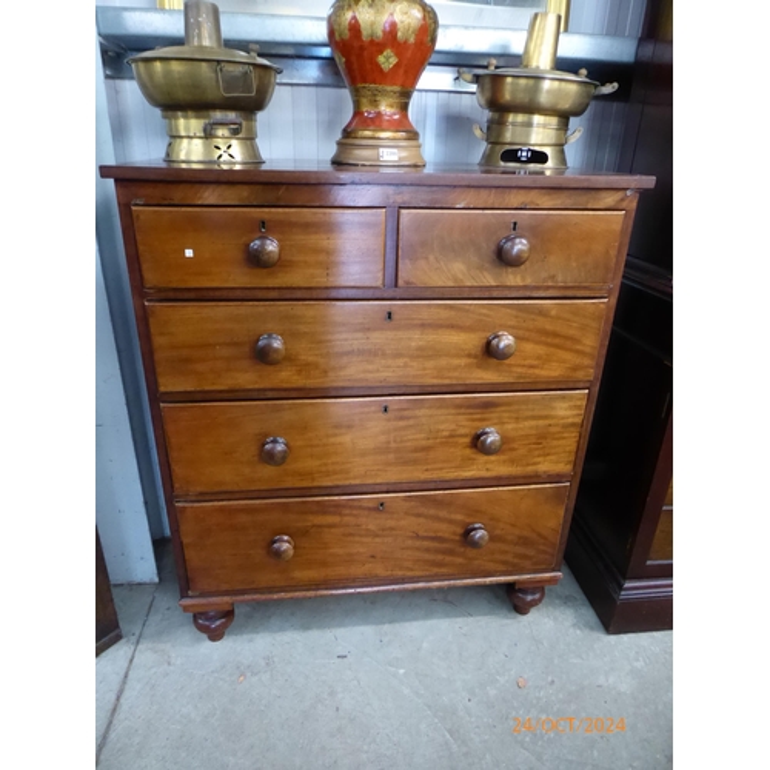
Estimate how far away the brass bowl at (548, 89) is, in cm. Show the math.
Opposite edges: (459, 76), (618, 87)
Actual size ≈ 31.5 cm
Size in pixels = sqrt((618 - 459)^2 + (87 - 76)^2) = 159 px
Focal length ≈ 570 px
Distance from the camera = focal length * actual size / size in pixels = 570 * 31.5 / 159 = 112.9 cm
